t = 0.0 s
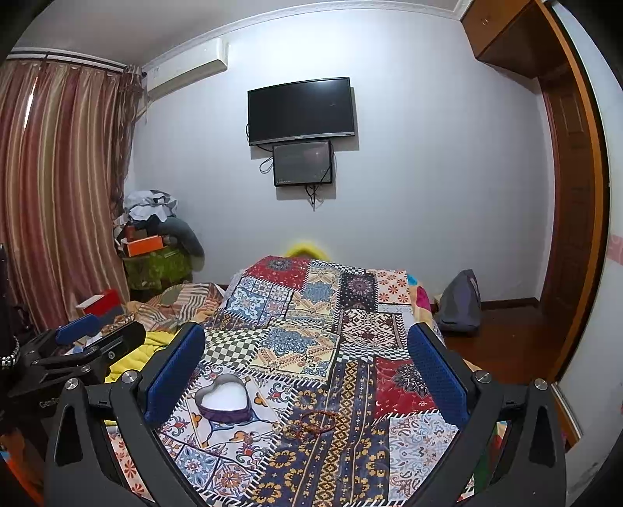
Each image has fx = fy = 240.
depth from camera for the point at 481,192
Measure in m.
approximately 1.324 m
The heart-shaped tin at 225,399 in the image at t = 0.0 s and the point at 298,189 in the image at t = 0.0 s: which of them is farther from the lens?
the point at 298,189 in the image at t = 0.0 s
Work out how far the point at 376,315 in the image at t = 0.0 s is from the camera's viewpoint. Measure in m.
approximately 0.782 m
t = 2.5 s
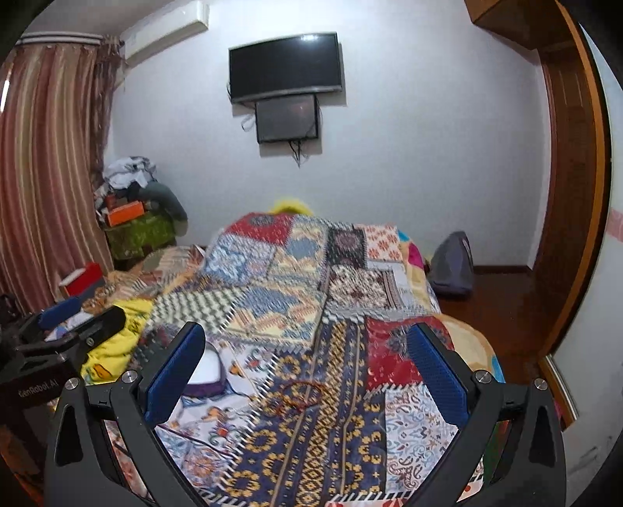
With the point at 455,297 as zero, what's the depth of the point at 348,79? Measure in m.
approximately -0.179 m
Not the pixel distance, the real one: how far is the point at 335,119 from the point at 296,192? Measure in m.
approximately 0.560 m
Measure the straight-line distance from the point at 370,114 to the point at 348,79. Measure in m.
approximately 0.280 m
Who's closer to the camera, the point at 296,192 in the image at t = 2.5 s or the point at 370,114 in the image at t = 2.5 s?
the point at 370,114 in the image at t = 2.5 s
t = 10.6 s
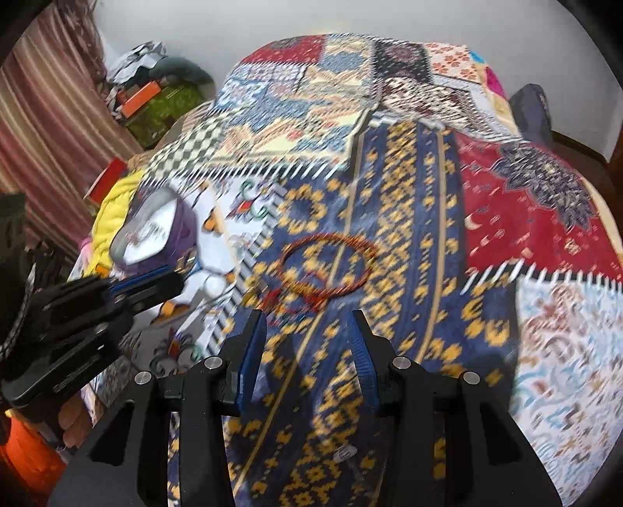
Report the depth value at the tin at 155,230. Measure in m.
approximately 0.202 m
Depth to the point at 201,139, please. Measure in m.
approximately 0.276 m
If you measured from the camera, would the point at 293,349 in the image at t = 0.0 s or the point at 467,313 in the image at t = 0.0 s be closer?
the point at 293,349 in the image at t = 0.0 s
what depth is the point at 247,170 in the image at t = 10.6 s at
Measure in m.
approximately 0.220 m
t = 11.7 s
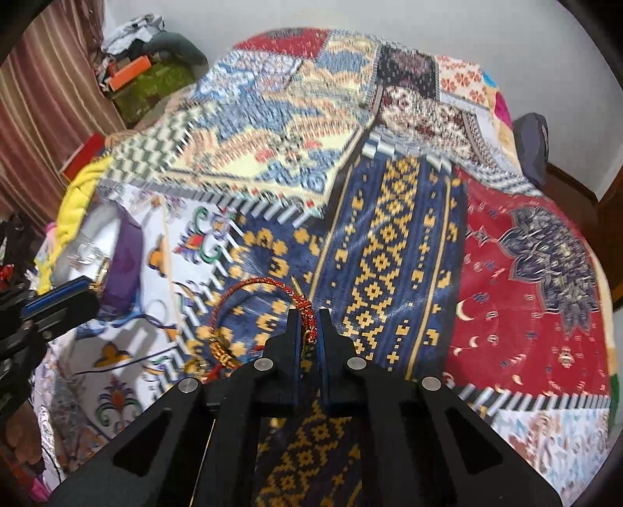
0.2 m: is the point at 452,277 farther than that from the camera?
nope
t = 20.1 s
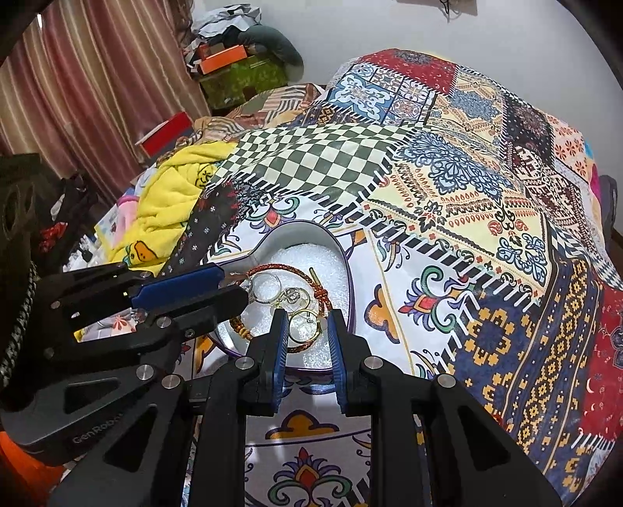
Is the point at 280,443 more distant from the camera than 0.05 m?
yep
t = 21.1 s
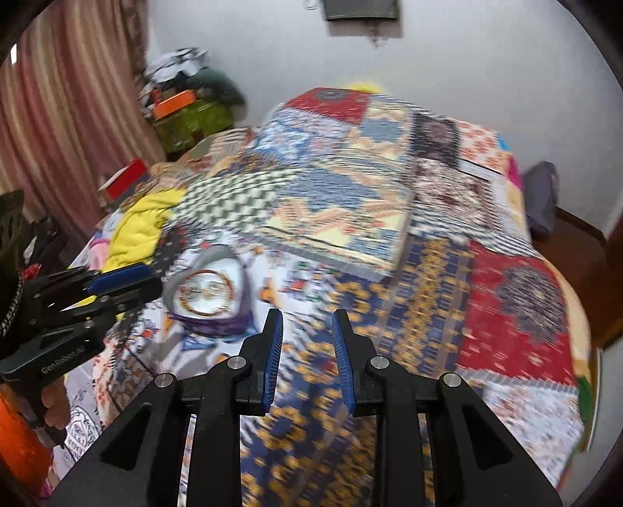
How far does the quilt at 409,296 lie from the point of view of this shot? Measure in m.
approximately 0.226 m
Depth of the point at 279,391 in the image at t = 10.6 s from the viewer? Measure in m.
approximately 0.120 m
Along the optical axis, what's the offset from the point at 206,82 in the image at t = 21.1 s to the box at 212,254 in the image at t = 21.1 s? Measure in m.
approximately -0.902 m
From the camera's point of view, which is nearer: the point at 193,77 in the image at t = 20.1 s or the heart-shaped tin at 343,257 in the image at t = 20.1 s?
the heart-shaped tin at 343,257 in the image at t = 20.1 s
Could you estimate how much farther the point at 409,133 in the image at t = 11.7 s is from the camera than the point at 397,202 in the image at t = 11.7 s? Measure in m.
approximately 0.162 m
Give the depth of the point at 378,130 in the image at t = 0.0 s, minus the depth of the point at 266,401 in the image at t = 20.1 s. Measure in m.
1.315 m
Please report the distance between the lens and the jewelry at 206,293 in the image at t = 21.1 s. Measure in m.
approximately 0.238 m
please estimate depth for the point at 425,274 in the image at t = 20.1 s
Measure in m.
approximately 0.156 m
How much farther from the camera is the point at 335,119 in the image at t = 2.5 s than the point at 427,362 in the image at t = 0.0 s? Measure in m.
1.236 m
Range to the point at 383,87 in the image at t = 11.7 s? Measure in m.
approximately 0.374 m
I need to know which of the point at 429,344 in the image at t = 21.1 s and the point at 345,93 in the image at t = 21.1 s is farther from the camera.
the point at 345,93 in the image at t = 21.1 s
